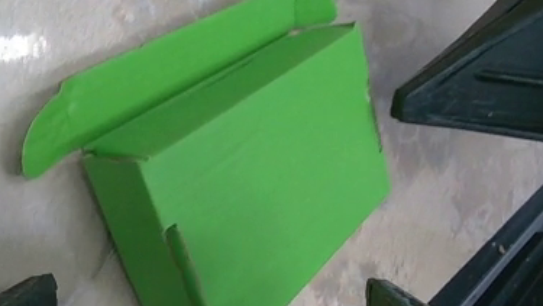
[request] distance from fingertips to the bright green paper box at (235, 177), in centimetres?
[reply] It measures 4.5cm.
